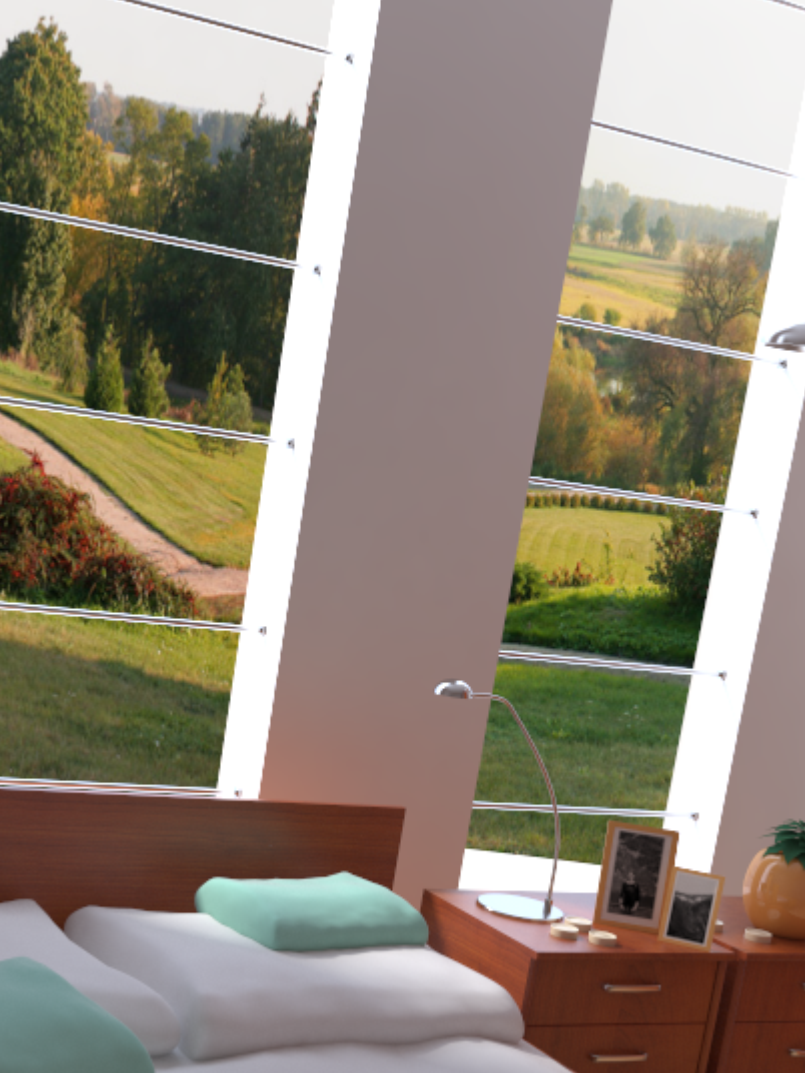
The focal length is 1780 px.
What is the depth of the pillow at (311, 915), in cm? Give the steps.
Edge pixels: (199, 912), (409, 904)
Real size ≈ 36.3 cm
Size in the image = sqrt((409 - 199)^2 + (912 - 904)^2) = 210 px
Depth = focal length * real size / size in the image = 1780 * 36.3 / 210 = 307.7 cm
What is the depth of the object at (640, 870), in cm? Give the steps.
Edge pixels: (643, 825), (627, 929)
Real size ≈ 19.4 cm
Size in the image = sqrt((643 - 627)^2 + (929 - 825)^2) = 105 px
Depth = focal length * real size / size in the image = 1780 * 19.4 / 105 = 328.9 cm
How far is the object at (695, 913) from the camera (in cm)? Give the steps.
Edge pixels: (699, 871), (684, 946)
Real size ≈ 13.7 cm
Size in the image = sqrt((699 - 684)^2 + (946 - 871)^2) = 76 px
Depth = focal length * real size / size in the image = 1780 * 13.7 / 76 = 320.9 cm
